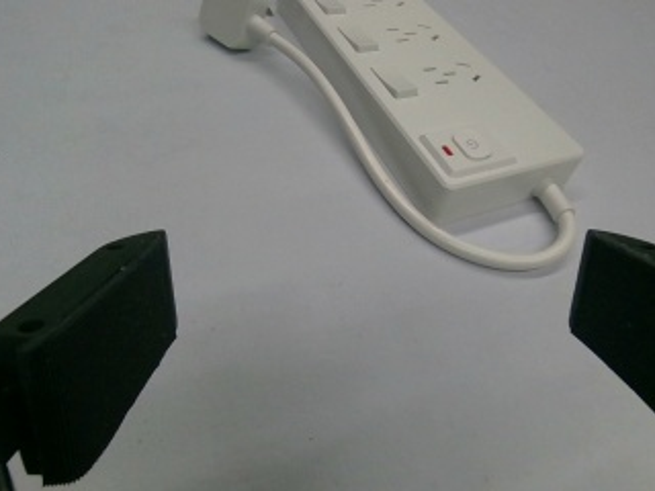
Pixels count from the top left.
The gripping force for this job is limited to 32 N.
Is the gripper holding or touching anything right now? No, there is nothing between the gripper's fingers, and it doesn't appear to be touching anything.
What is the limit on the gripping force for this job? The gripping force is limited to 32 N.
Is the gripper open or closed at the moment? The gripper is open, with a wide gap between its fingers.
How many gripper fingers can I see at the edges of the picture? There are two gripper fingers in view.
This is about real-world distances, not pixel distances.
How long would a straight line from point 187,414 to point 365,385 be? About 6.0 cm
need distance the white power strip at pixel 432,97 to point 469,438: About 16.2 cm
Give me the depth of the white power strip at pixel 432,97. About 22.6 cm
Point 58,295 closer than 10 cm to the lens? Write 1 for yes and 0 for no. 1
